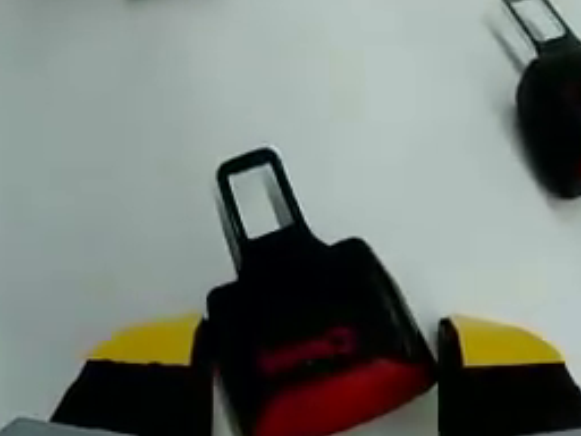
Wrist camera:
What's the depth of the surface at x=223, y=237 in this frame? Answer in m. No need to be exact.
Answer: Approximately 0.16 m.
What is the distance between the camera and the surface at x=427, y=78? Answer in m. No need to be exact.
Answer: Somewhere near 0.18 m.
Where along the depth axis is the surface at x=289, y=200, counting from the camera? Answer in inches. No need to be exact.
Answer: 6 in from the camera.
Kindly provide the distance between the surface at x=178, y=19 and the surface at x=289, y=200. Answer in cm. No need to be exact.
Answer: That's roughly 12 cm.
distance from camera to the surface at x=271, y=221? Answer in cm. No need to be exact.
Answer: Depth: 16 cm.
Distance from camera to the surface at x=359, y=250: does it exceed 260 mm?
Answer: Nope
